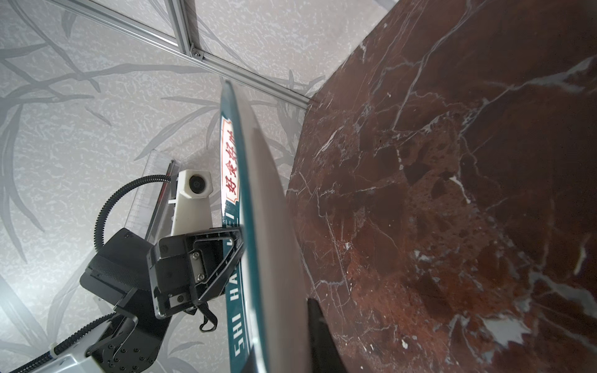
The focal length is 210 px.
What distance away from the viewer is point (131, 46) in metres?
0.609

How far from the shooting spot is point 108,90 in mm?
592

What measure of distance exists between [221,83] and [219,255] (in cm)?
61.5

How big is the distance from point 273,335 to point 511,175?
180mm

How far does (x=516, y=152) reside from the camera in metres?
0.142

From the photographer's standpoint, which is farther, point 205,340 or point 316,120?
point 205,340

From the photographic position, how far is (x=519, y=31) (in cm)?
15.9

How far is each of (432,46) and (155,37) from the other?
2.325 feet

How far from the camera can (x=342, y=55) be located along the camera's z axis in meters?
0.504

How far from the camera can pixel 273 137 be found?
2.392 ft

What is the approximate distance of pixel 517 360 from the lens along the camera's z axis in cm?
11.7

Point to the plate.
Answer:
[258, 226]

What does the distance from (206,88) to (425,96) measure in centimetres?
63.8

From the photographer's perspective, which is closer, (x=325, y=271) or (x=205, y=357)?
(x=325, y=271)

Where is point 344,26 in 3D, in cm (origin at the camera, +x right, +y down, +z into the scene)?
(11.1, -31.6, 43.7)

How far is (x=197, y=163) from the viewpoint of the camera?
660 mm

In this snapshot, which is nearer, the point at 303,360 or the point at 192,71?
the point at 303,360

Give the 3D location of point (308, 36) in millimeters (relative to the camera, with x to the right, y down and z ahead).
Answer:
(41, -331, 488)
